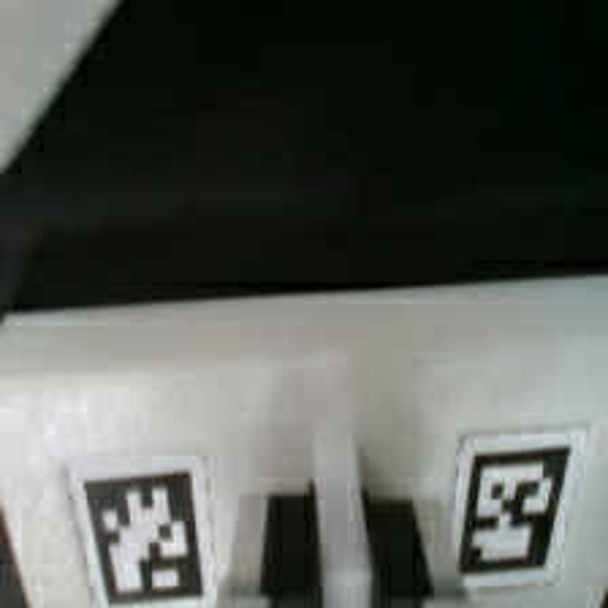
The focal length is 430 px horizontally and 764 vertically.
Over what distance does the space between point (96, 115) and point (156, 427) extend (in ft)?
0.121

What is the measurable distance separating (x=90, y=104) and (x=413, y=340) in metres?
0.064

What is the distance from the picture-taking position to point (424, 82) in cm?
8.5

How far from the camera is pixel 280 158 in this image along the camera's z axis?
8.7 centimetres

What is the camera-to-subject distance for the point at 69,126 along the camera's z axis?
0.082 meters

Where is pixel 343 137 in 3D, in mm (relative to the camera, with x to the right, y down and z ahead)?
(7, -18, 87)

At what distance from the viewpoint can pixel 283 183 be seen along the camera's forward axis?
89mm

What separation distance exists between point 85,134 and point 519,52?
8.5 centimetres

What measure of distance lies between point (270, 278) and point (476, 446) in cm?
4.6

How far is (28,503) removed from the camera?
74 millimetres

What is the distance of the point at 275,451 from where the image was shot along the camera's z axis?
0.073 meters

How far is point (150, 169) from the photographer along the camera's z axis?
0.086 metres

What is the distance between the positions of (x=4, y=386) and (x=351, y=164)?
65 mm

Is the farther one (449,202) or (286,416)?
(449,202)

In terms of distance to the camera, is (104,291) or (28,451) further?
(104,291)

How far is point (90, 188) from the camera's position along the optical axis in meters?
0.086

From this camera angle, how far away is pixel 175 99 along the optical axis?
0.269 ft

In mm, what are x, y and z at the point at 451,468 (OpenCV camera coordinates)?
(25, 17, 76)

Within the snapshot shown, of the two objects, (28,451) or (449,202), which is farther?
(449,202)

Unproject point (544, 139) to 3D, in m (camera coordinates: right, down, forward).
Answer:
(0.050, -0.019, 0.090)
